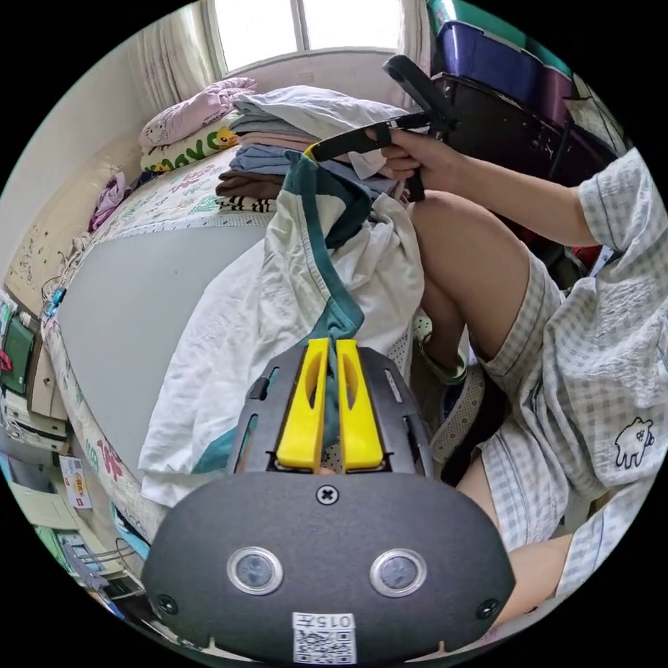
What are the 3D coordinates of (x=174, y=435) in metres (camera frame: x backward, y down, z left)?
(-0.208, 0.142, 0.224)

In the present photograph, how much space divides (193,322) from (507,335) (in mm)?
569

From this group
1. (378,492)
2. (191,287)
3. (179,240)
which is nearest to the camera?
(378,492)

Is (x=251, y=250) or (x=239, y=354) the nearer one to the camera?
(x=239, y=354)

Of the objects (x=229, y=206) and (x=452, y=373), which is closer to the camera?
(x=229, y=206)

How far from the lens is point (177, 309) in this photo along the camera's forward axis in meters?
0.298

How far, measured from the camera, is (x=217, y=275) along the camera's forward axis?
1.046 feet

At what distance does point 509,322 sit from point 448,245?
19.2cm

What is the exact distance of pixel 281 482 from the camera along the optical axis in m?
0.048

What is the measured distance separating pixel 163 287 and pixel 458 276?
607mm

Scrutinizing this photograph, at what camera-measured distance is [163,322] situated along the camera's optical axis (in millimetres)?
290

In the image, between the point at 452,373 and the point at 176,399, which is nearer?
the point at 176,399

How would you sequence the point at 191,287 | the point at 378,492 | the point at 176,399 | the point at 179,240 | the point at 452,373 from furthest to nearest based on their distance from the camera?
1. the point at 452,373
2. the point at 179,240
3. the point at 191,287
4. the point at 176,399
5. the point at 378,492

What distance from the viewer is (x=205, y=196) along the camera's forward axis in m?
0.527

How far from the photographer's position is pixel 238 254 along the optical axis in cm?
33.5

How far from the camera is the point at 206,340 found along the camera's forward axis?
266mm

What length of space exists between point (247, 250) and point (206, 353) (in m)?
0.199

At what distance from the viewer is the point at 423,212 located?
34.0cm

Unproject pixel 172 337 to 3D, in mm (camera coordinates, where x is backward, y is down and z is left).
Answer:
(-274, 6, 271)

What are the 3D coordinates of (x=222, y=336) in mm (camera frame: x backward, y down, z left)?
(-267, 3, 162)

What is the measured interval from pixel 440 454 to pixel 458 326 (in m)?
0.339

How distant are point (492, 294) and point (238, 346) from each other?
443 mm

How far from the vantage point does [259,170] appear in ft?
1.361
